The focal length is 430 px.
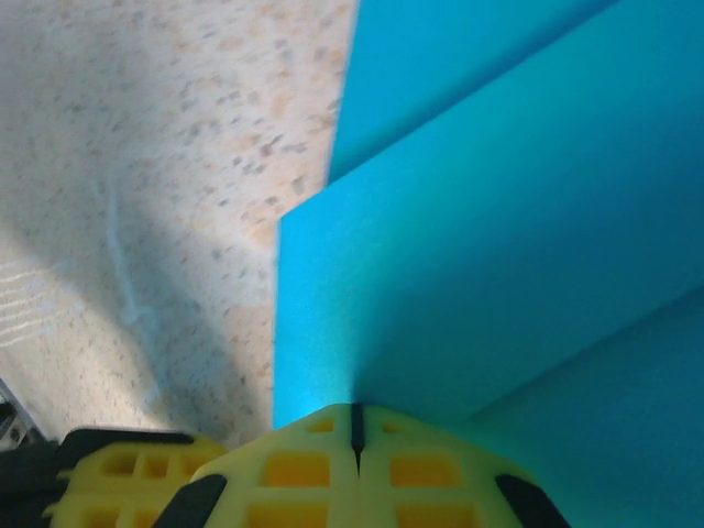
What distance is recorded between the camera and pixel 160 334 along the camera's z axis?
0.561ft

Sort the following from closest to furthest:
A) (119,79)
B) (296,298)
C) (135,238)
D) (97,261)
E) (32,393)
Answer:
(296,298), (119,79), (135,238), (97,261), (32,393)

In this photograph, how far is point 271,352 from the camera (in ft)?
0.406

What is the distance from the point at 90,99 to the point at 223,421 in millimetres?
125

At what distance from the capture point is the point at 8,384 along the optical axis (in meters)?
0.487

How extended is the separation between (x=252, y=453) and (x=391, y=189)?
5.1 centimetres

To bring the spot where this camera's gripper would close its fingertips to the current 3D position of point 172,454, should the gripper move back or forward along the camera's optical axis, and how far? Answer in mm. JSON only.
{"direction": "forward", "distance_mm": 49}

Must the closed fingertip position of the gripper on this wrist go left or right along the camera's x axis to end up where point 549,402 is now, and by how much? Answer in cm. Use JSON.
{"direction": "right", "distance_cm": 3.1}

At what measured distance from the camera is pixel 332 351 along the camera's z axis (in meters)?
0.101

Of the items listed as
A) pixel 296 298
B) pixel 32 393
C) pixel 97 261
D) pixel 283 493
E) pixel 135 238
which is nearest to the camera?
pixel 283 493

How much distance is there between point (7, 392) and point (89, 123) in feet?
1.638

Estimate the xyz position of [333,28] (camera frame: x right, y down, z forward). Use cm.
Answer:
(-0.4, -4.5, 7.9)

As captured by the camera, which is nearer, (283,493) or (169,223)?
(283,493)

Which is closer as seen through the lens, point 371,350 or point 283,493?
point 283,493

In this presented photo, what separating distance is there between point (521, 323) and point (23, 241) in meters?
0.303

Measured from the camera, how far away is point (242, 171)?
0.356 feet

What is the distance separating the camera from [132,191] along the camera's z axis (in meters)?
0.151

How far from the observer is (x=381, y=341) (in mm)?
90

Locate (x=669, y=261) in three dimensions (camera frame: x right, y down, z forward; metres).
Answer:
(0.041, -0.001, 0.056)

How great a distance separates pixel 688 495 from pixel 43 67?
0.758 ft

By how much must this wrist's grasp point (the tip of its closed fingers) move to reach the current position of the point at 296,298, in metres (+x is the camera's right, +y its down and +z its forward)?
(-0.015, -0.027, 0.012)

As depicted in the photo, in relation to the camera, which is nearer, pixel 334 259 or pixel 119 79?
pixel 334 259

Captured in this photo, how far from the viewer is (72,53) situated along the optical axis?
0.150 meters

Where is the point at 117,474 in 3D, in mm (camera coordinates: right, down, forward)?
(-75, 65, 135)

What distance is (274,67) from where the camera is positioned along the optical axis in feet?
0.300

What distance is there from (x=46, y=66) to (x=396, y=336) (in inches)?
6.98

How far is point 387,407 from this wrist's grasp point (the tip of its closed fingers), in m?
0.007
